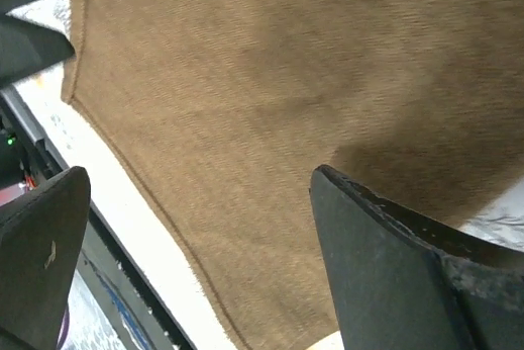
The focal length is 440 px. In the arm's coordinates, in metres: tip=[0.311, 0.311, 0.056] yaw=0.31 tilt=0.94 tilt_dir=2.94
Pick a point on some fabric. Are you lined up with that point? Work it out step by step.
Fabric: at (359, 20)
Where the gripper would land if it went straight down: (292, 129)
Error right in the picture ~ 0.022 m
Error up in the picture ~ 0.049 m
Picture right, in the arm's axes = (cos(yaw), sin(yaw)) = (cos(0.31), sin(0.31)) = (0.952, 0.305)
Picture up, in the arm's axes = (-sin(yaw), cos(yaw)) = (-0.305, 0.952)
Move = error right * picture right + error up * picture up = 0.022 * (0.952, 0.305) + 0.049 * (-0.305, 0.952) = (0.006, 0.053) m
New position = tip + move = (0.311, 0.311) + (0.006, 0.053) = (0.317, 0.364) m
Length of the move = sqrt(0.006**2 + 0.053**2) = 0.053 m
Lined up (within 0.02 m)? 0.053 >= 0.02, so no
